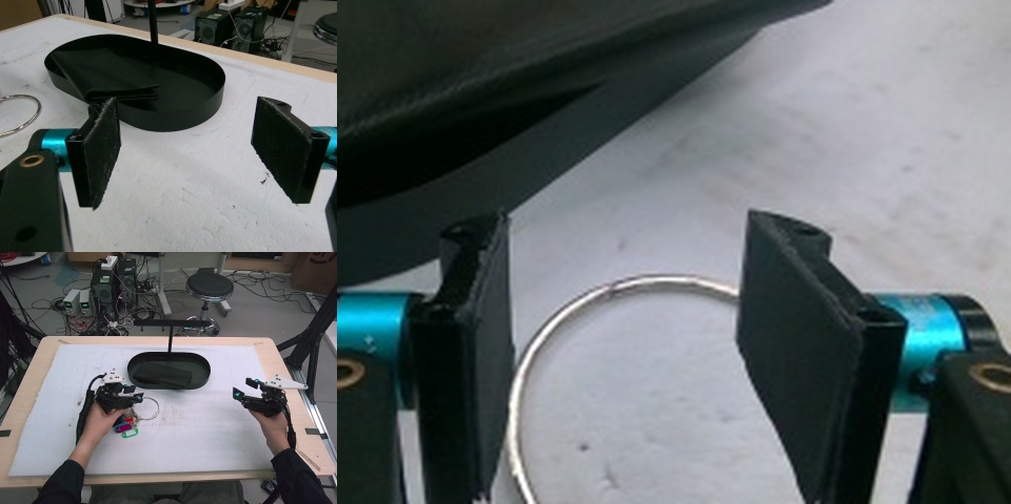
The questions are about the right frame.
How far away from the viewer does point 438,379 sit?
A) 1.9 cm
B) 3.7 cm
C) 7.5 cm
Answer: C
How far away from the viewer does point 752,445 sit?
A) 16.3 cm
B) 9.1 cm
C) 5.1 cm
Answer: A
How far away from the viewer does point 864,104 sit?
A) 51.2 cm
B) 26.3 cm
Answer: B
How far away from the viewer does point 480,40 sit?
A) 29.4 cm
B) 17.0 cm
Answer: B
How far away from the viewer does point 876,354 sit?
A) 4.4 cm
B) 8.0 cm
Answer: B
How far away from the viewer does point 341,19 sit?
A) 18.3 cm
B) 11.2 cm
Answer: A
